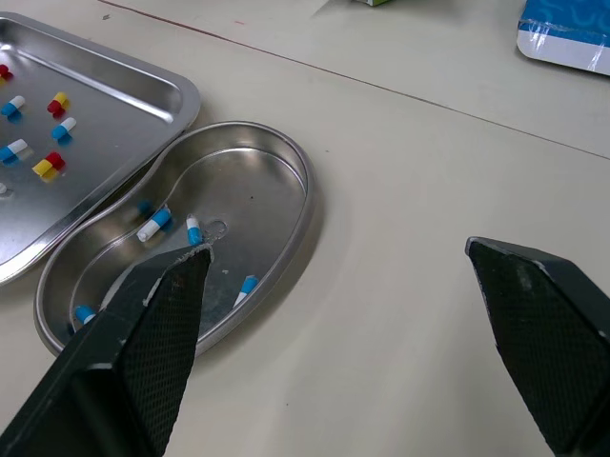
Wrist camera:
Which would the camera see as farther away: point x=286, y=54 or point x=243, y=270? point x=286, y=54
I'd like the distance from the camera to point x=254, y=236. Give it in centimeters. 22
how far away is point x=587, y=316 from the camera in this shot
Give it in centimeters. 6
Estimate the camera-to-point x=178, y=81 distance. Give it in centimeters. 28
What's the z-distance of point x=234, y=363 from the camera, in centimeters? 18
